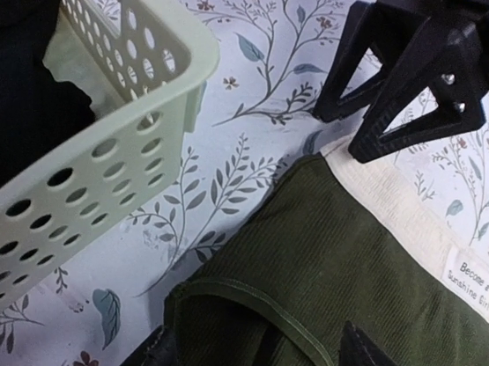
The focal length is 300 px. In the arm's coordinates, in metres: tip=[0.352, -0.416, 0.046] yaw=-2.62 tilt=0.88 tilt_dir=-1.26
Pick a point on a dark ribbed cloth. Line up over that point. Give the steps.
Dark ribbed cloth: pixel (312, 264)
Going straight down, the gripper lands at: (239, 333)
Error right in the picture ≈ 0.033 m
Error up in the picture ≈ 0.033 m
Picture right, in the arm's axes = (cos(yaw), sin(yaw)) = (cos(-2.62), sin(-2.62)) = (-0.867, -0.498)
Picture up, in the arm's axes = (-sin(yaw), cos(yaw)) = (0.498, -0.867)
Move = error right × picture right + error up × picture up = 0.033 × (-0.867, -0.498) + 0.033 × (0.498, -0.867) = (-0.012, -0.045) m
New position = tip + move = (0.352, -0.416) + (-0.012, -0.045) = (0.340, -0.461) m
Length of the move = √((-0.012)² + (-0.045)²) = 0.047 m
Already lined up (within 0.02 m)? 0.047 ≥ 0.02, so no
